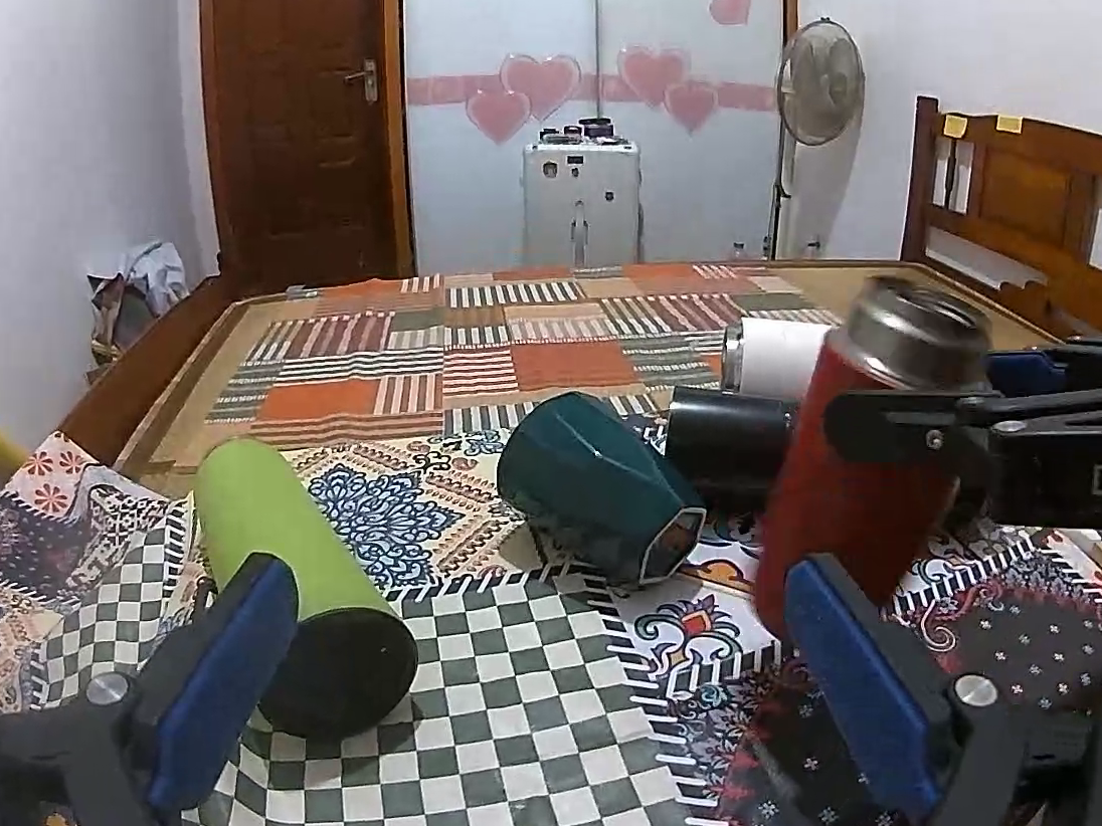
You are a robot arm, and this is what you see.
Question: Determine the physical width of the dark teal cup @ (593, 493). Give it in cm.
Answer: 6.7 cm.

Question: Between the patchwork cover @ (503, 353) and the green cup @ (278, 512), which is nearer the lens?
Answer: The green cup.

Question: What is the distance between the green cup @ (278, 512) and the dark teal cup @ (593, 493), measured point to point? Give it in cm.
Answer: 14.0 cm.

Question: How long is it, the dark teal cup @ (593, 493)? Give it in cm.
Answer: 10.3 cm.

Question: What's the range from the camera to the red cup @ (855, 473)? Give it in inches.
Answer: 6.3 in.

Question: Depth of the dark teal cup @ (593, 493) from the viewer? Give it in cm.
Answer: 27.2 cm.

